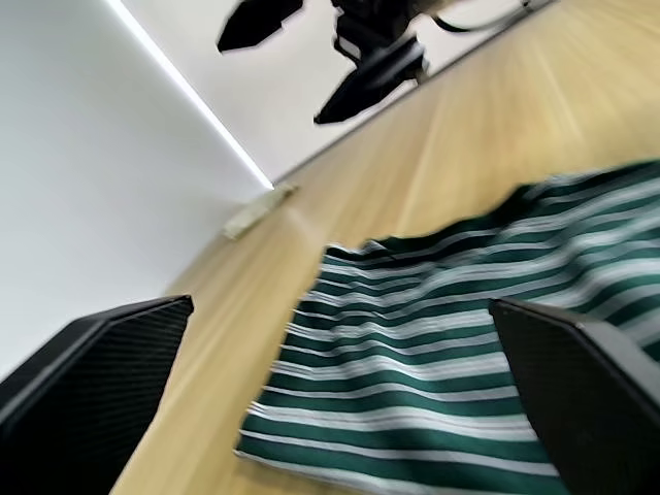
What's the camera depth reading for the spot at pixel (402, 427)?
Estimated at 15.4 centimeters.
Estimate the camera's range to the spot at pixel (443, 451).
Depth: 13.8 centimeters.
The spot at pixel (402, 333) vs the spot at pixel (471, 337), which is nearer the lens?
The spot at pixel (471, 337) is closest.
How far is the spot at pixel (520, 322) from me, looking through this camera?
8.1 centimeters from the camera.
How much distance separates the camera from the spot at pixel (437, 339)?
Approximately 19.0 centimeters.
